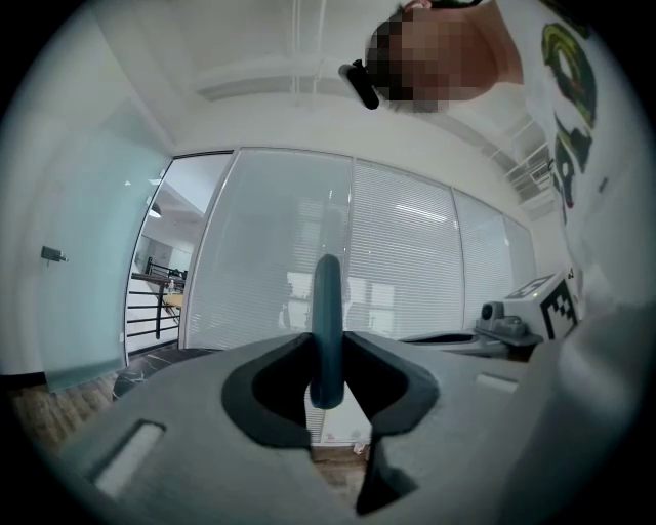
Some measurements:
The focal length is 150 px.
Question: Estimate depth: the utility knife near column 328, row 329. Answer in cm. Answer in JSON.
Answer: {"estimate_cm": 9.7}

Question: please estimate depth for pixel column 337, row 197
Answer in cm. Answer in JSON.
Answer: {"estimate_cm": 119.2}

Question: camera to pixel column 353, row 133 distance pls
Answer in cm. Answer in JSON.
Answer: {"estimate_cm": 134.4}

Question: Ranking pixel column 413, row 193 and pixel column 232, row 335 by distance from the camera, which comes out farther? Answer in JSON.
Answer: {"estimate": "pixel column 413, row 193"}

